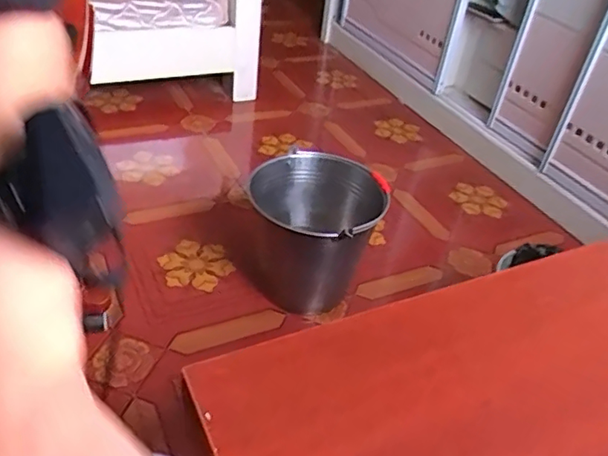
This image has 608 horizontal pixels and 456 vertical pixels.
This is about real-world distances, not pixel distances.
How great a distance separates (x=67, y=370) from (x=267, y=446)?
0.378 ft

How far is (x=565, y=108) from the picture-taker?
168.5 centimetres

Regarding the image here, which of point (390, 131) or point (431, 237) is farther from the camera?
point (390, 131)

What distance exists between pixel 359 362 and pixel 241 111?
1.757 meters

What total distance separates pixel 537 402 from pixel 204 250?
1.181 m

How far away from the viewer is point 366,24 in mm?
2191

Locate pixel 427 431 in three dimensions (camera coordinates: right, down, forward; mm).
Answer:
(70, 116, 318)

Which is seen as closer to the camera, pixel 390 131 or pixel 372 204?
pixel 372 204

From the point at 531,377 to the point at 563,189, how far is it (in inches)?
58.53

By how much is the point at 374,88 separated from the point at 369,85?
0.070ft

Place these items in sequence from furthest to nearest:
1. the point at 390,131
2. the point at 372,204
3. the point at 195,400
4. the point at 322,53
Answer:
the point at 322,53 > the point at 390,131 > the point at 372,204 > the point at 195,400

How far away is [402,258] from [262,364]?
131.5cm

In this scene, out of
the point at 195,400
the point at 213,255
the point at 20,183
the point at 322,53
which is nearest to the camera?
the point at 20,183

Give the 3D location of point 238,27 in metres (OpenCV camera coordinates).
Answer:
(-0.214, -0.661, 1.841)

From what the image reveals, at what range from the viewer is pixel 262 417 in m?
0.311

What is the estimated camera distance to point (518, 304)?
1.356 feet

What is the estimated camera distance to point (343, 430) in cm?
31.0

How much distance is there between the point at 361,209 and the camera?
135.9 centimetres

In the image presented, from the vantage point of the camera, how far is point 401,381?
0.339 m

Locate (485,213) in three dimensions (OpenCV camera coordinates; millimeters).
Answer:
(573, -46, 1766)

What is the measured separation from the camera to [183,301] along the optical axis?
53.70 inches

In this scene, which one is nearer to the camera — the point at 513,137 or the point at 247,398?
the point at 247,398

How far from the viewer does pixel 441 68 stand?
1.818 meters
